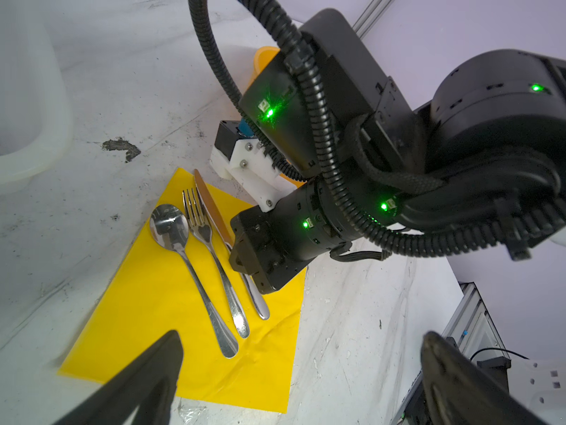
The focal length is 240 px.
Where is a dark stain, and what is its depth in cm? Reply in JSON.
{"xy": [113, 145], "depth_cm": 25.2}
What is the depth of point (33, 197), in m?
0.205
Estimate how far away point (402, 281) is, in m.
0.461
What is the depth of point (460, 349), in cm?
50.0
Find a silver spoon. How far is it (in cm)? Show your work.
Position in the image: (170, 231)
Edge pixels: (158, 206), (233, 356)
Apparent size = sqrt((233 - 158)^2 + (356 - 206)^2) = 168 px
Real size ≈ 16.5 cm
Depth = focal length * real size / apparent size = 240 * 16.5 / 168 = 23.6 cm
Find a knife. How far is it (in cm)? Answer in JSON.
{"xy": [210, 205], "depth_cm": 28.8}
